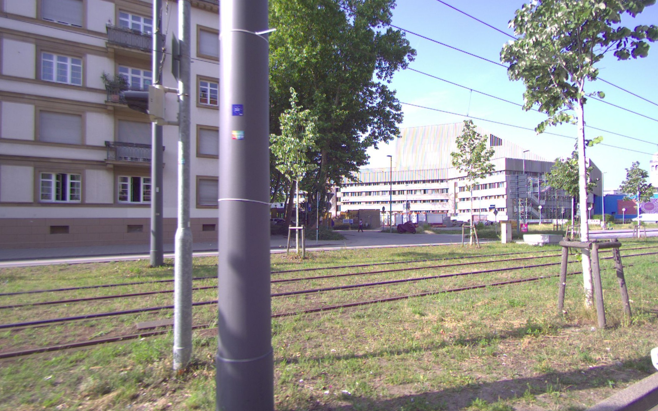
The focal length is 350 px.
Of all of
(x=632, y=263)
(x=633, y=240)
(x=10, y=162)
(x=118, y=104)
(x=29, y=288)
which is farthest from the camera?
(x=633, y=240)

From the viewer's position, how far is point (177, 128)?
346 centimetres

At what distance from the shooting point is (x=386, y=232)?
32.5 m

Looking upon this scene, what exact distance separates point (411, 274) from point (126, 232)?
18.0 m

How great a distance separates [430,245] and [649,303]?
11.4m

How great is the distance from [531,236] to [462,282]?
1461 centimetres

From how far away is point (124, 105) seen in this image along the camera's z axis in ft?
10.7

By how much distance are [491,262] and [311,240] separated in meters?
12.8

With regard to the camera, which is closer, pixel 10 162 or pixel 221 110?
pixel 221 110

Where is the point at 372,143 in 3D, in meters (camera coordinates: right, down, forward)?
(3.52, -4.77, 28.18)

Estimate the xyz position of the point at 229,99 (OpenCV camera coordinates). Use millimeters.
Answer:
(-624, -639, 2222)

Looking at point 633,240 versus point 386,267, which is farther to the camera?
point 633,240

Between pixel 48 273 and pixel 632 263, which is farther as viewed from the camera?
pixel 632 263

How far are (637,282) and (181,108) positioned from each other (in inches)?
390

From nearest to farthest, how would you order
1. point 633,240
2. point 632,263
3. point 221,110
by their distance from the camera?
point 221,110 → point 632,263 → point 633,240

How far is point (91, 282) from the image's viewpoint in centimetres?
877

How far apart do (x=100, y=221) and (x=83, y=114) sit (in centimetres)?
583

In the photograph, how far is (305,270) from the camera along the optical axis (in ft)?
34.0

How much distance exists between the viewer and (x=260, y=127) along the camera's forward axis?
2322 mm

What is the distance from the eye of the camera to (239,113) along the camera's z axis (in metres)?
2.25

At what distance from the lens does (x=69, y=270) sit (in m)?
10.3

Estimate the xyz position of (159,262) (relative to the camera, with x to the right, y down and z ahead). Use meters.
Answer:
(-5.37, 1.73, 11.15)

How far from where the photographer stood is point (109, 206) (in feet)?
66.6
